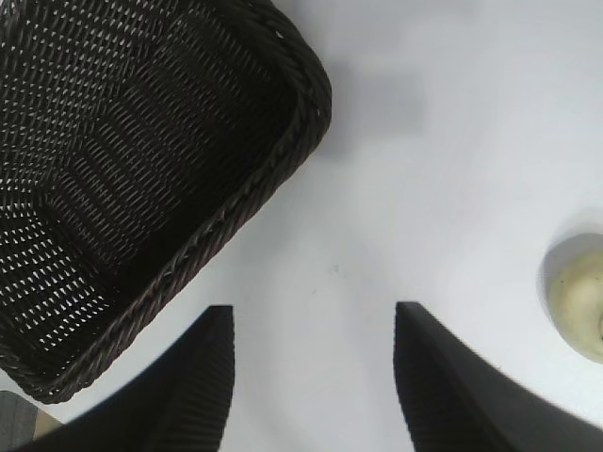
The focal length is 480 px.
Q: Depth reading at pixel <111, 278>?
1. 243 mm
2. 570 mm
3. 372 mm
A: 3
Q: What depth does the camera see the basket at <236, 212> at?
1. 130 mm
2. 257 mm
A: 2
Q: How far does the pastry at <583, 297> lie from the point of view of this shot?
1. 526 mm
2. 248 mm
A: 2
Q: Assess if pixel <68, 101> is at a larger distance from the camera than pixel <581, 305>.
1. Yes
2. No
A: 1
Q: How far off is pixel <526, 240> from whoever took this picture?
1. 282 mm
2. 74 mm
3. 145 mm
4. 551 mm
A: 1
